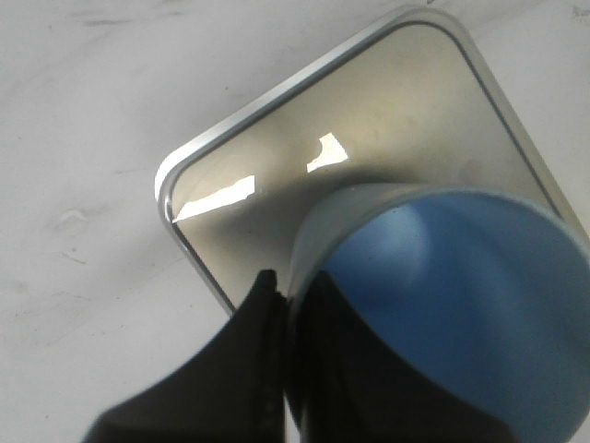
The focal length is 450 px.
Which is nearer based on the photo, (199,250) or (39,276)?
(199,250)

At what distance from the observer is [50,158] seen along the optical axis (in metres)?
0.214

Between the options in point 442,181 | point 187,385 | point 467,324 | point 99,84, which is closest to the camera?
point 187,385

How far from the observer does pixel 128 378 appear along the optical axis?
225mm

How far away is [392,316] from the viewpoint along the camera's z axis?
0.620 feet

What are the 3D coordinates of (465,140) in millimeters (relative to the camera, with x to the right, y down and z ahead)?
(68, -24, 183)

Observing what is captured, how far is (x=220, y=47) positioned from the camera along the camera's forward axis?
0.210 metres

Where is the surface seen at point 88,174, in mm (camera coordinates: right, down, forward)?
(-98, -12, 215)

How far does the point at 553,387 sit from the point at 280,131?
0.122 metres

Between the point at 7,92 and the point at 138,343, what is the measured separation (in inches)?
5.24

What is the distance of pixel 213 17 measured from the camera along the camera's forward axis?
209 millimetres

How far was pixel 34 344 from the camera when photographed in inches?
8.73

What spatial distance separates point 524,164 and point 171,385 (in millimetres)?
167

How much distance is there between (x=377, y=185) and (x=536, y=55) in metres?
0.111

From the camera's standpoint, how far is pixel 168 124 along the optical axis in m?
0.213

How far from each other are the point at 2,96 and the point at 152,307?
0.395ft

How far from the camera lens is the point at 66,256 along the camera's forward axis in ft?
0.716

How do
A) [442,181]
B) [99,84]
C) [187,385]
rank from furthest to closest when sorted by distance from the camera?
1. [99,84]
2. [442,181]
3. [187,385]

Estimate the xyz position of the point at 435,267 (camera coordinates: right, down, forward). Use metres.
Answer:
(0.057, 0.027, 0.186)

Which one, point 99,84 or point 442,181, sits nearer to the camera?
point 442,181

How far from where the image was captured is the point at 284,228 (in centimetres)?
18.2

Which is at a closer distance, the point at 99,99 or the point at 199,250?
the point at 199,250
